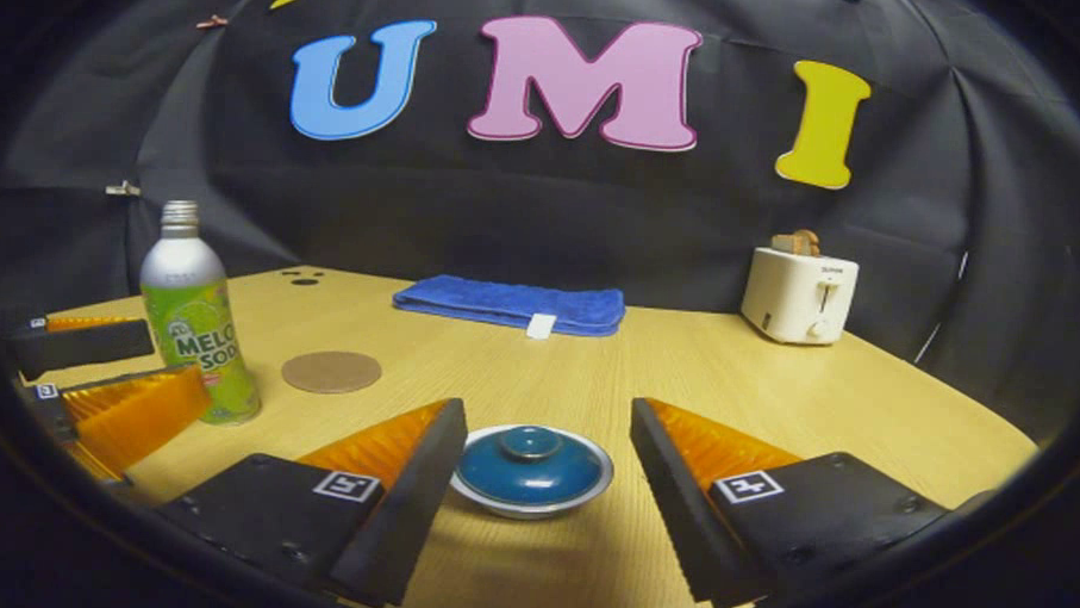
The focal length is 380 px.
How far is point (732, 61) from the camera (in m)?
0.502
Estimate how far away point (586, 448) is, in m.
0.182
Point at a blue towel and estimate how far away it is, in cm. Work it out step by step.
Pixel: (445, 295)
Edge pixels: (396, 295), (621, 314)
Span in pixels = sqrt((621 - 396)^2 + (314 - 295)^2) = 226 px
Physical span ≈ 36.4 cm
Distance from the camera = focal length * physical span / span in pixels = 380 * 36.4 / 226 = 61.2 cm
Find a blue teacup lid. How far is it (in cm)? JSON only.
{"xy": [530, 467], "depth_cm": 15.9}
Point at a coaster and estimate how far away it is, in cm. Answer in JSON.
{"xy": [335, 370], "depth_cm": 31.5}
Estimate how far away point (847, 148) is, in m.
0.508
